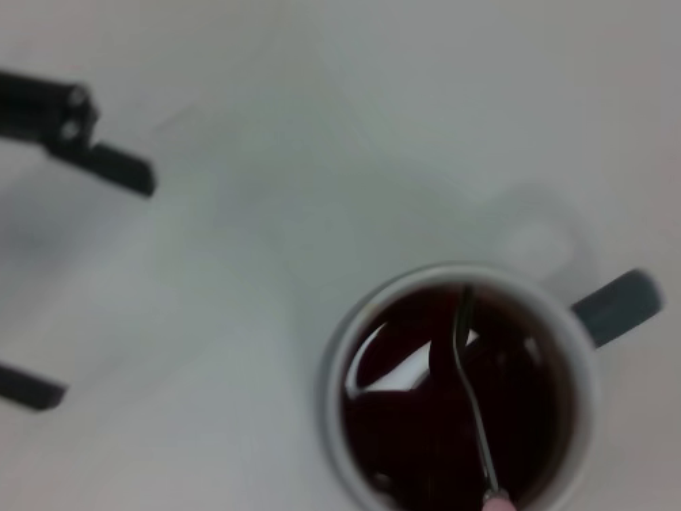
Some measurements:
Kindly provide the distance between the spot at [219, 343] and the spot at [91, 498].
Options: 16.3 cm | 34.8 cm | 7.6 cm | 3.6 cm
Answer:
7.6 cm
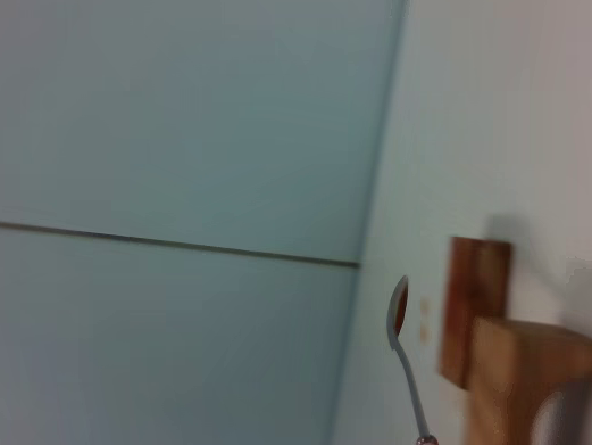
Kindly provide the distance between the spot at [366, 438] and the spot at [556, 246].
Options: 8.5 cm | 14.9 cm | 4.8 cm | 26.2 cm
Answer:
26.2 cm
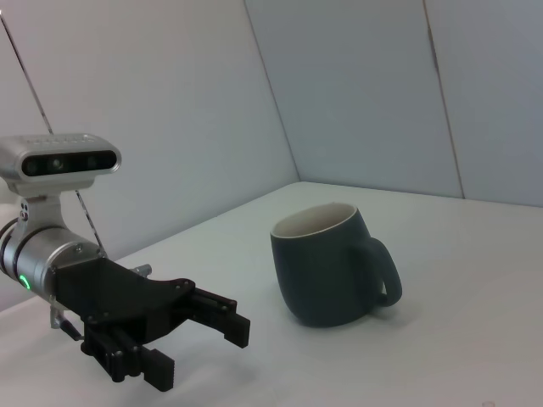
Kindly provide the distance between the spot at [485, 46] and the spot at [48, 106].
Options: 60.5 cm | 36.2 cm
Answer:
60.5 cm
